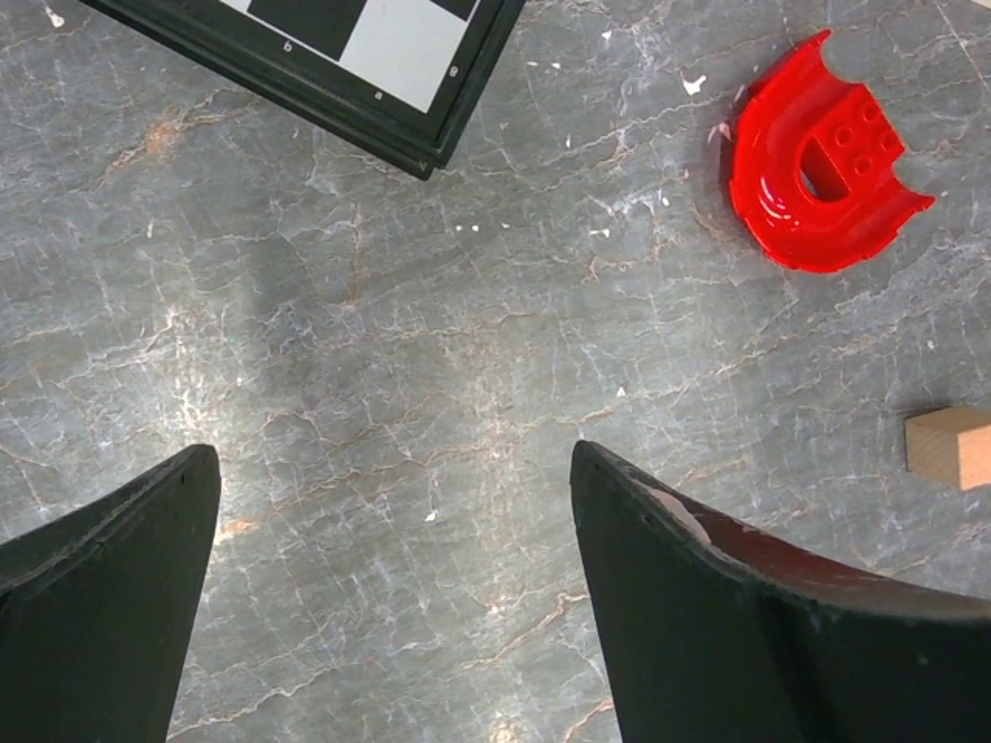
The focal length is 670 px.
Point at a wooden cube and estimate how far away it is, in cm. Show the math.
Position in the image: (957, 437)
Opposite edges: (960, 407), (960, 488)
Apparent span = 488 − 407 = 81 px
Physical span ≈ 4.1 cm
Depth = focal length × physical span / apparent span = 670 × 4.1 / 81 = 33.9 cm
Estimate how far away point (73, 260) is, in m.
0.271
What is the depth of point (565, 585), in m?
0.327
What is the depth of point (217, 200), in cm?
27.5
